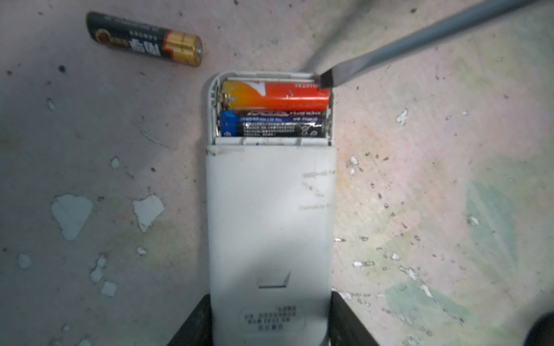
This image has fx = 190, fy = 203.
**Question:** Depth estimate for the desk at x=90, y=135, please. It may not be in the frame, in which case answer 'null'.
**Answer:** 8.8 cm.

